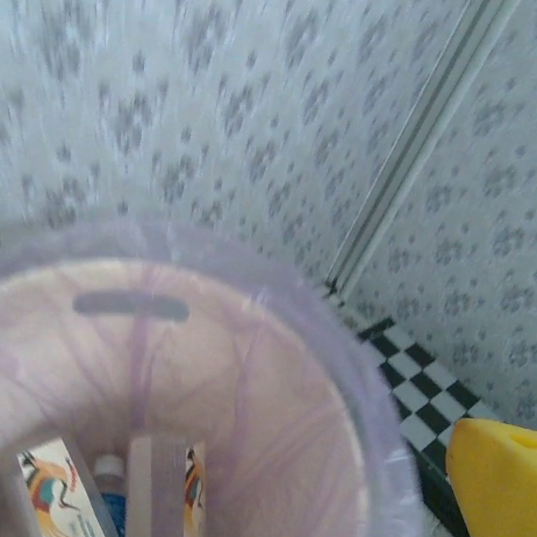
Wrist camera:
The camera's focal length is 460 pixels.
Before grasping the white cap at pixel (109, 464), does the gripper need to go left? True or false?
True.
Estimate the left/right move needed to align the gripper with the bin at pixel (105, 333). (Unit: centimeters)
Estimate: 9.0 cm left.
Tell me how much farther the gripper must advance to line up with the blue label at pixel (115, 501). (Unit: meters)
0.229 m.
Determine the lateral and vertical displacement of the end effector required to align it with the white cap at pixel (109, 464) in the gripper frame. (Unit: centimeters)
Go 11.3 cm left and 31.3 cm down.
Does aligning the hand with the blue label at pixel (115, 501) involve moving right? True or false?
False.
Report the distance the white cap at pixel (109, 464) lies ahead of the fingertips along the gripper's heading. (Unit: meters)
Still 0.276 m.
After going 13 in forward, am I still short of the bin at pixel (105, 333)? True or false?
False.
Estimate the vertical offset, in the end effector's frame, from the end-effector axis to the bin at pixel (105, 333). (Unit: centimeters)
Go 12.8 cm down.
